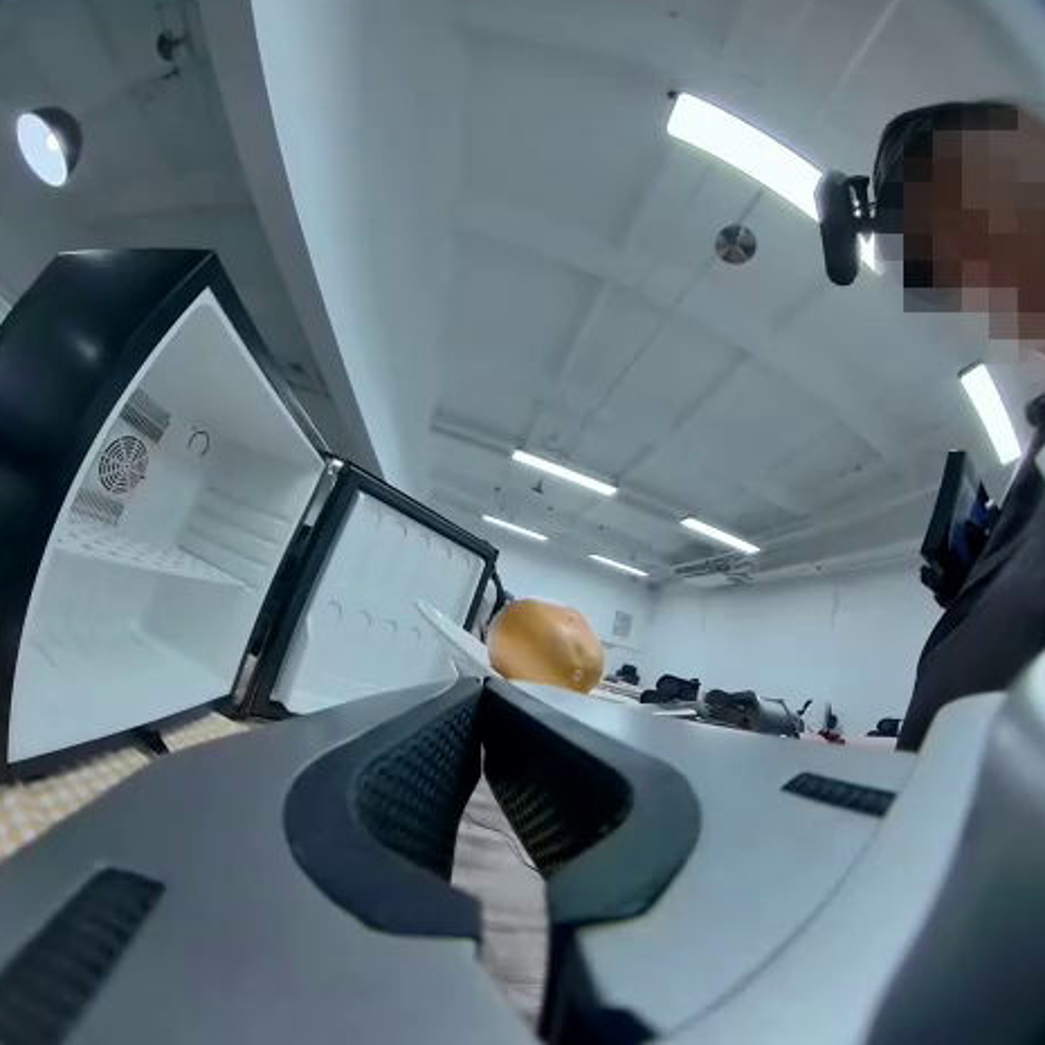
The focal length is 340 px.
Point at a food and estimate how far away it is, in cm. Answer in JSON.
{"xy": [549, 643], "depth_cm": 19.5}
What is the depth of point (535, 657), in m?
0.193
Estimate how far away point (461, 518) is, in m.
5.780
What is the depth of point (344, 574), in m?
0.556
